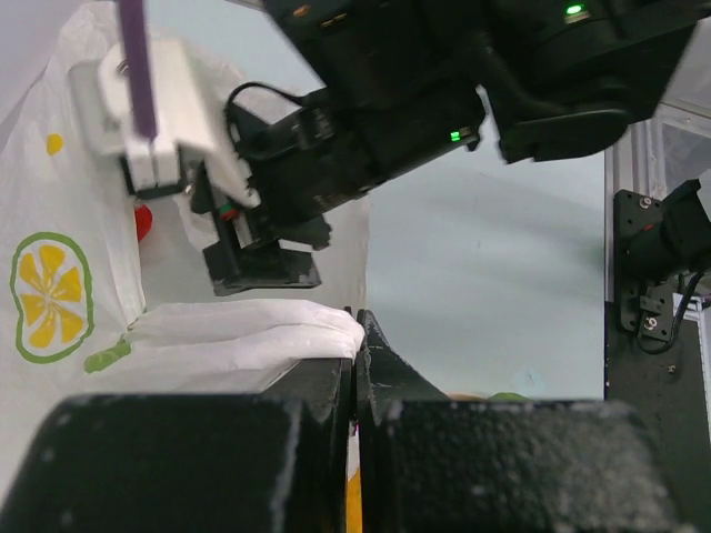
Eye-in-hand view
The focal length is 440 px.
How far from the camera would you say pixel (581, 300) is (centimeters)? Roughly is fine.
Approximately 51 cm.

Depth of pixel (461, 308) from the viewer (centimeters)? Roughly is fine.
Approximately 49 cm.

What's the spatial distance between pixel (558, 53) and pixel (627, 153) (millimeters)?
I get 548 mm.

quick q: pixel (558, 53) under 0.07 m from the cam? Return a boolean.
false

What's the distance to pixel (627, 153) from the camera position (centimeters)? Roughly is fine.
It's roughly 61 cm from the lens.

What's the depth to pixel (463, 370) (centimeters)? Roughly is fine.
It's 46 cm away.

